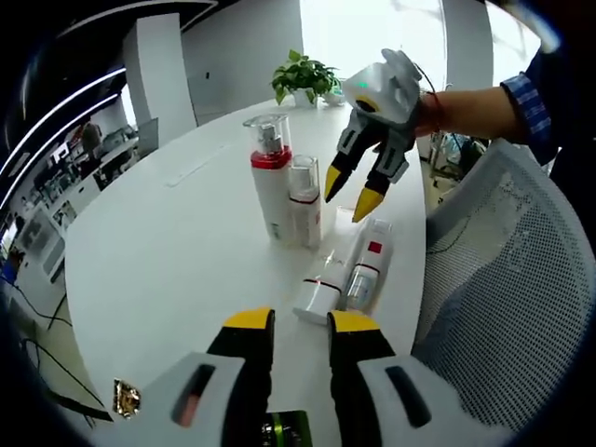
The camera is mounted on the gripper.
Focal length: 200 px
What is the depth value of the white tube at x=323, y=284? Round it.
About 19 centimeters
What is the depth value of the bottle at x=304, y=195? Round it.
About 20 centimeters
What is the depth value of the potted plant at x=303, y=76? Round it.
About 84 centimeters
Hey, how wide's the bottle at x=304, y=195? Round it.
About 3 centimeters
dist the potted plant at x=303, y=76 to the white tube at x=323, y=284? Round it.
About 107 centimeters
